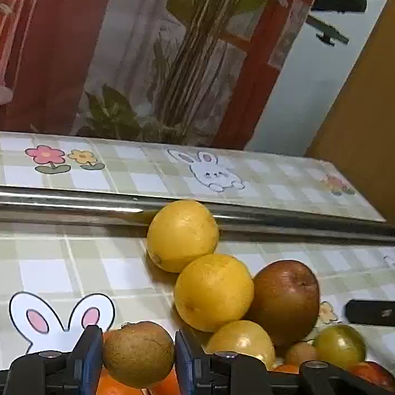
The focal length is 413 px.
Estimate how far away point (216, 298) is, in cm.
26.5
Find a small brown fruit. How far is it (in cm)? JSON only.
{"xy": [137, 354], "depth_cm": 13.0}
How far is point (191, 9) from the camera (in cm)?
56.3
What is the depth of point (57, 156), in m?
0.402
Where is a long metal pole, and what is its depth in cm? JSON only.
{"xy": [33, 202], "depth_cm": 30.2}
